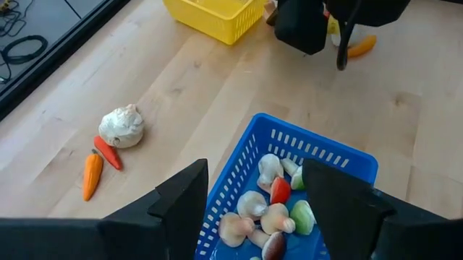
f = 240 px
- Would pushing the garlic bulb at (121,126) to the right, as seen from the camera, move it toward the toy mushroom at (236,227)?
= yes
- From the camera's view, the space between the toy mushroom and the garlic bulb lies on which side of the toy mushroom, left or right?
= left
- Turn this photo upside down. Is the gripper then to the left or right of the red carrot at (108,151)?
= left
